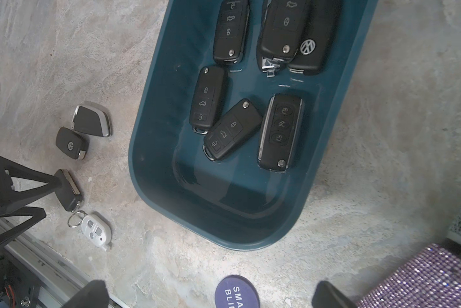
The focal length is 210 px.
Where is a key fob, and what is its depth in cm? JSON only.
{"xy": [239, 122], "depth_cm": 22.1}
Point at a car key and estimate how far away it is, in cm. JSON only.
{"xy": [209, 93], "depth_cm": 23.6}
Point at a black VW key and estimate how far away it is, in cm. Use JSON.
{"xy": [326, 5], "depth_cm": 19.2}
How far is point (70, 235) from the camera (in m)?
0.350
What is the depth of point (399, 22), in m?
0.184
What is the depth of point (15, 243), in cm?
41.5
